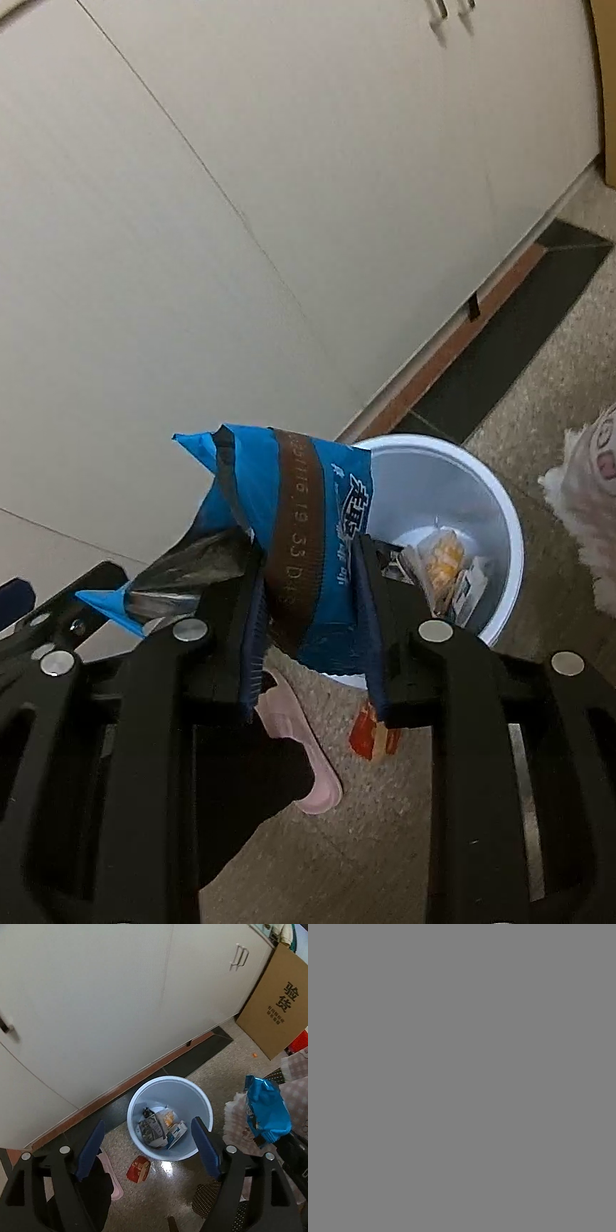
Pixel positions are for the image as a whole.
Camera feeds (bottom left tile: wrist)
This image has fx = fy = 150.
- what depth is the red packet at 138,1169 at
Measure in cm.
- 49.7 cm.
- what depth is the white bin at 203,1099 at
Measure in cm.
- 42.5 cm.
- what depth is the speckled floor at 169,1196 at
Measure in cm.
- 48.4 cm.
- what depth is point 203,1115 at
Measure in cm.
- 42.9 cm.
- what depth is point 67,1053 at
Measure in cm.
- 29.3 cm.
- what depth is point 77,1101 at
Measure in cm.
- 49.4 cm.
